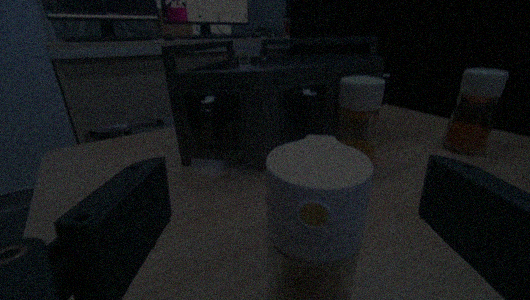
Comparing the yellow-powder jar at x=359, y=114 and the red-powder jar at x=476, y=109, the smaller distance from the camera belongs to the yellow-powder jar.
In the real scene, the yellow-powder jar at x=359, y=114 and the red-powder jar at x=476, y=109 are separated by 284 mm, point to point.
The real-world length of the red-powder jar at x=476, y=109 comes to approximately 161 mm.
